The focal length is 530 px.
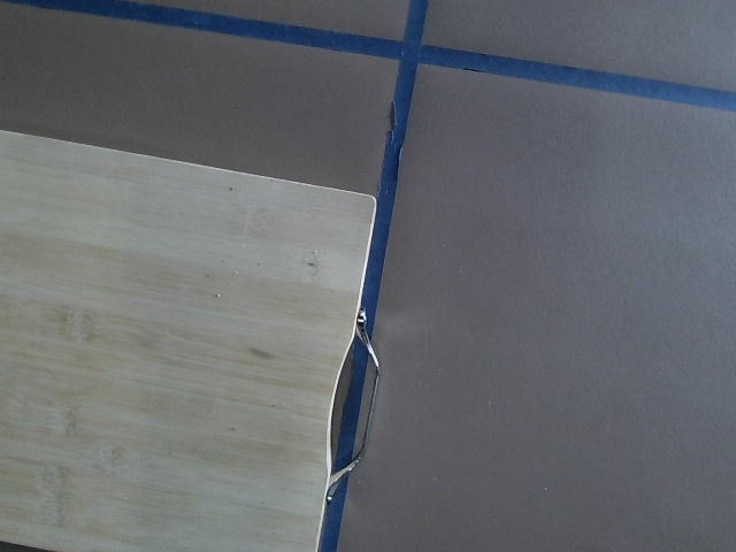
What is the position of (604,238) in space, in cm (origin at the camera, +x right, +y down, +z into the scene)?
(13.6, -2.1, 30.9)

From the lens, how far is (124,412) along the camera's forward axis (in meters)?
0.31

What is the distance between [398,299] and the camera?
1.031ft

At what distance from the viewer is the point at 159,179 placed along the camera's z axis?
0.30 metres

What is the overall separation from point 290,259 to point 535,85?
0.17 meters

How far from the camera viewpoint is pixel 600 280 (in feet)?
1.02

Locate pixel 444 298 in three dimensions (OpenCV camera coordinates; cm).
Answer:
(4.4, 1.4, 31.4)

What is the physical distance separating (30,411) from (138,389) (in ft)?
0.22

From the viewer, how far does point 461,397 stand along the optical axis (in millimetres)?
318

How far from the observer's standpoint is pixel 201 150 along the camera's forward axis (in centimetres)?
31.1

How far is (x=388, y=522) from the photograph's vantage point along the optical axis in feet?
1.06

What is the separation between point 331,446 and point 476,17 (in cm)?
26.2

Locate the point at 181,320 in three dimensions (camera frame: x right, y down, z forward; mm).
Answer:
(-109, 27, 307)

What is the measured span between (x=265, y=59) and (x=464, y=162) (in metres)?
0.13

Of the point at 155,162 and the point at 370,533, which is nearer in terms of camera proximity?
the point at 155,162

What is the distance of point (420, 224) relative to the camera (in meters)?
0.31

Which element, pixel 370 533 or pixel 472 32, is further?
pixel 370 533

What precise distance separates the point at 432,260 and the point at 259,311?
105 millimetres

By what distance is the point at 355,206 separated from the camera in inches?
11.89

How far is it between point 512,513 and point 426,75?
0.27 meters
